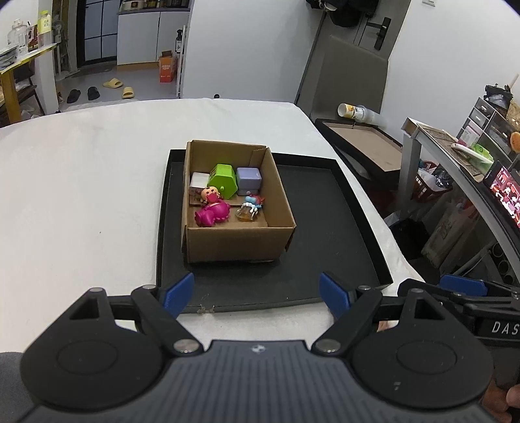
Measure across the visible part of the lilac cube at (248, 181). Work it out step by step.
True size ≈ 4.7 cm
Opposite edges: (236, 182), (261, 180)
Apparent size = √((261 − 236)² + (182 − 180)²) = 25 px
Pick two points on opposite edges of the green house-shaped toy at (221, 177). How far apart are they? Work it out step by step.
True size ≈ 5.8 cm
Opposite edges: (211, 170), (237, 188)
Apparent size = √((237 − 211)² + (188 − 170)²) = 32 px
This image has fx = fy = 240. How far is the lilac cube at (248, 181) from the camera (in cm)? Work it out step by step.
Distance = focal length × true size ÷ apparent size = 240 × 4.7 ÷ 25 = 45.1 cm
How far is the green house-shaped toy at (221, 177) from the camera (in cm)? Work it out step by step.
Distance = focal length × true size ÷ apparent size = 240 × 5.8 ÷ 32 = 43.5 cm
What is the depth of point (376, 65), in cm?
89.0
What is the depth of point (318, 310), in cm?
37.3
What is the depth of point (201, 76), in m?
1.500
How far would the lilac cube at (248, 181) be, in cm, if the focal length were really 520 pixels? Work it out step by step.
Distance = focal length × true size ÷ apparent size = 520 × 4.7 ÷ 25 = 97.8 cm
